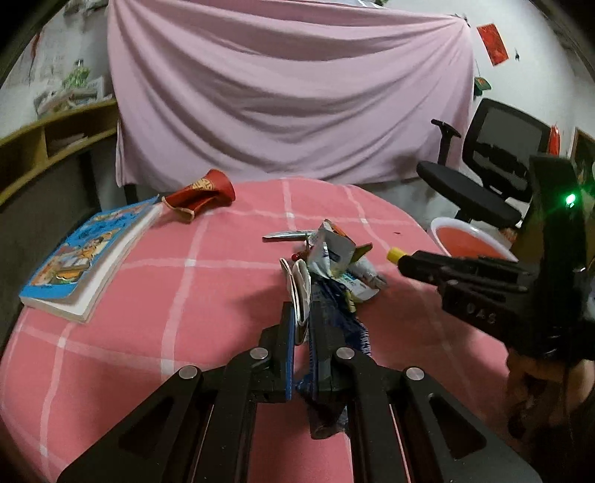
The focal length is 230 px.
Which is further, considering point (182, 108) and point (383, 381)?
point (182, 108)

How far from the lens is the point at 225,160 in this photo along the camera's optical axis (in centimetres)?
88.2

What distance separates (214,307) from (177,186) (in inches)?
35.51

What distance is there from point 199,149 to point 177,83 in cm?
31.2

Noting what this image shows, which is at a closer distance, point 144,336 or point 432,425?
point 432,425

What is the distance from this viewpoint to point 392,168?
1.078 metres

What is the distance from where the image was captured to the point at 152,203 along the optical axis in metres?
0.252

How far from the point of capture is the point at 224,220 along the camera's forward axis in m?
0.253

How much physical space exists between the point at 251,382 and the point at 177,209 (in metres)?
0.232

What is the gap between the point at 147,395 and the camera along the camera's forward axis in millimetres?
93

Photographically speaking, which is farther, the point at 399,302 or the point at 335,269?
the point at 399,302

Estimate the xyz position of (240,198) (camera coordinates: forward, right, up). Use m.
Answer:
(0.296, -0.079, 0.072)

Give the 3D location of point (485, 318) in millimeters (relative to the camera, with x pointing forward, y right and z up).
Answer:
(84, 96, -35)

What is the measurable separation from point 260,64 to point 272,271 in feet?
3.008

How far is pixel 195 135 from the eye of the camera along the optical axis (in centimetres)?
78.0

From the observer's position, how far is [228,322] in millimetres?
145

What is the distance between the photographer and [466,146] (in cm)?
84.5

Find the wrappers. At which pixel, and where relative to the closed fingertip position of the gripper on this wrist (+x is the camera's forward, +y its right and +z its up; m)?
(327, 268), offset (0.020, 0.019, 0.024)
